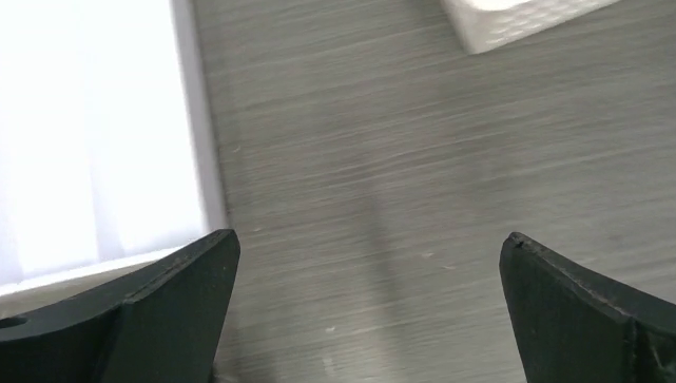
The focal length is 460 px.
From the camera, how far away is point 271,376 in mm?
326

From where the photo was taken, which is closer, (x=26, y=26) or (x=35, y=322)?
(x=35, y=322)

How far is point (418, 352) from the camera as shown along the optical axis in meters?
0.314

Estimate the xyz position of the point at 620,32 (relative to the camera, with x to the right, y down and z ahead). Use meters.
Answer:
(0.216, -0.121, 0.328)

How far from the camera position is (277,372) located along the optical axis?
0.326 metres

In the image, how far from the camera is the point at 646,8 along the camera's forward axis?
32.8 centimetres

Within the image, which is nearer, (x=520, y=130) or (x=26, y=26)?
(x=520, y=130)

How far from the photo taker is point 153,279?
0.344ft

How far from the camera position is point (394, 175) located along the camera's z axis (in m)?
0.336

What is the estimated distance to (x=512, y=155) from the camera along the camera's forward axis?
1.069ft

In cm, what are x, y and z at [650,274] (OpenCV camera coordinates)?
(21.8, 5.8, 30.0)

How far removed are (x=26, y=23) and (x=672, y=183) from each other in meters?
0.519

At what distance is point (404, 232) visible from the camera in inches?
12.94

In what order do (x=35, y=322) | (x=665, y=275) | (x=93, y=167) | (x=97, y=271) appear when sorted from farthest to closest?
(x=93, y=167) > (x=97, y=271) > (x=665, y=275) > (x=35, y=322)

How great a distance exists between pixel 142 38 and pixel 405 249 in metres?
0.269

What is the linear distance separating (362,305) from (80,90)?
11.04 inches

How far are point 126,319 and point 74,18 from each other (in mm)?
385

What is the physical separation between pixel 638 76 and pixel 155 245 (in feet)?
1.251

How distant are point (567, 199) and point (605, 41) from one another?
12.7 cm

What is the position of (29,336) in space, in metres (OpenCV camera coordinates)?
(-0.044, 0.021, 0.069)

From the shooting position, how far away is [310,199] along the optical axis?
1.121ft

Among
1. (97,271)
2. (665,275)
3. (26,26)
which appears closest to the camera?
(665,275)

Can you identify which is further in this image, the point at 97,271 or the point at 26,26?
the point at 26,26
